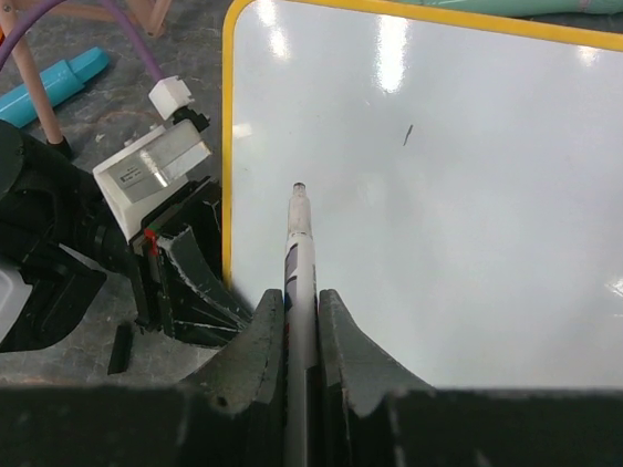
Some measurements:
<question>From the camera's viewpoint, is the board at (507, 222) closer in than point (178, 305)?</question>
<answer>yep</answer>
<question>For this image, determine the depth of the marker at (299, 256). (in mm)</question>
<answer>148 mm</answer>
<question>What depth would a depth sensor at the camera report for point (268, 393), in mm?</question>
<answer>72 mm</answer>
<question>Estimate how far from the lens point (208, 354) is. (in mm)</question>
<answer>400 mm</answer>
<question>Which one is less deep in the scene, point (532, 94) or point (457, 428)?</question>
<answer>point (457, 428)</answer>
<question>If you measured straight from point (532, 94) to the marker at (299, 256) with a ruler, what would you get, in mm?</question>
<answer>153 mm</answer>
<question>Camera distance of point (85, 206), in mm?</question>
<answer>312 mm</answer>
